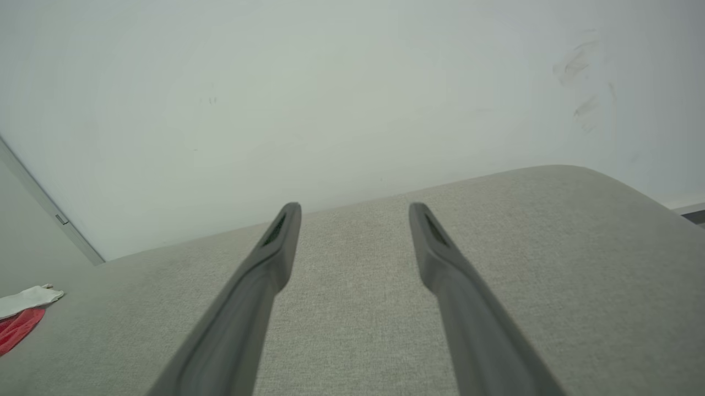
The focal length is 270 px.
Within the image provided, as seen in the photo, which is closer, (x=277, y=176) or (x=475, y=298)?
(x=475, y=298)

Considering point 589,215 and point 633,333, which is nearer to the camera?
point 633,333

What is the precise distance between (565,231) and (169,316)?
0.497 m

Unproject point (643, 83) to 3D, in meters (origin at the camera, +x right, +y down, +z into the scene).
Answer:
(0.593, -0.228, 0.508)

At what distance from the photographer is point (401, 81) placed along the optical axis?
554 millimetres

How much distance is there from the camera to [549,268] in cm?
25.5

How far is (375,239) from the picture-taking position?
369 mm

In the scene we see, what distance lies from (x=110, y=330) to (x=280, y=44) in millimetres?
564

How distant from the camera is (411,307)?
25.8cm

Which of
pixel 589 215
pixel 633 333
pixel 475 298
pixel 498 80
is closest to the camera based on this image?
pixel 475 298

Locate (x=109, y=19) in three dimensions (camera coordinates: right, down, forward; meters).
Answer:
(-0.521, -0.382, 0.547)

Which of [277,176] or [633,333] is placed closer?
[633,333]

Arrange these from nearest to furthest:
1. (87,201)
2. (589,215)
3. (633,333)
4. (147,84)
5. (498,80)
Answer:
(633,333) < (589,215) < (498,80) < (147,84) < (87,201)

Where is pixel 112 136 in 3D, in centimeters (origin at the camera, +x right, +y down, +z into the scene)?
(-61.7, -15.4, 67.1)

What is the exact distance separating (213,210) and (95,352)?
453 millimetres

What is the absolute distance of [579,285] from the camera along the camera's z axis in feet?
0.764

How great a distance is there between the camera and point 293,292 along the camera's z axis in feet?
1.051

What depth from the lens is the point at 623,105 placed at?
0.531 meters

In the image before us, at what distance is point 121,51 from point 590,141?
105.8cm

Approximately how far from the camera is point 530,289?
0.242 m

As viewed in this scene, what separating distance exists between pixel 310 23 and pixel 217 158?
38.5 cm

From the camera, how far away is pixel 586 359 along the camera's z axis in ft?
0.604

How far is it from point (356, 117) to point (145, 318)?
51.0cm
